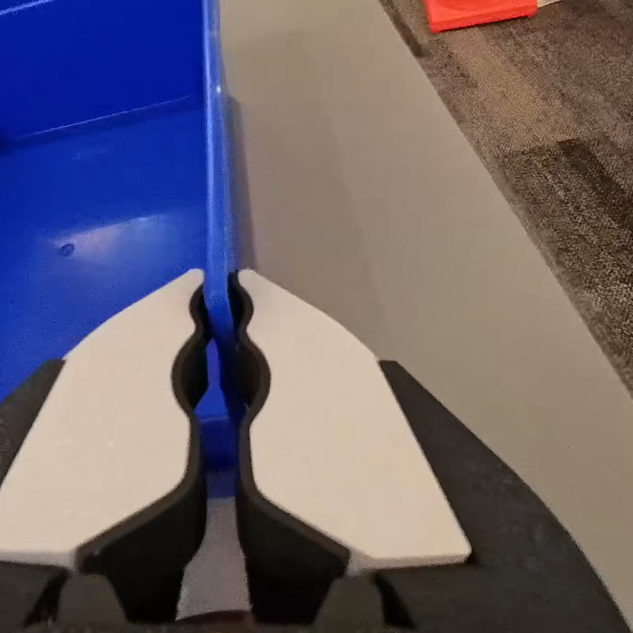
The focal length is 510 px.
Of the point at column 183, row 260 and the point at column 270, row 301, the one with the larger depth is the point at column 183, row 260.
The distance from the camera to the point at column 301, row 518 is 68 mm.
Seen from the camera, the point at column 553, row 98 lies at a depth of 1420 mm.
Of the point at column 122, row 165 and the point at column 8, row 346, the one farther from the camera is the point at column 122, row 165.
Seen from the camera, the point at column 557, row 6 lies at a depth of 1683 mm.
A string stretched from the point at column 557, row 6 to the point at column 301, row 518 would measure 1995 mm.
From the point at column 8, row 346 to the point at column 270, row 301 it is 176 mm.
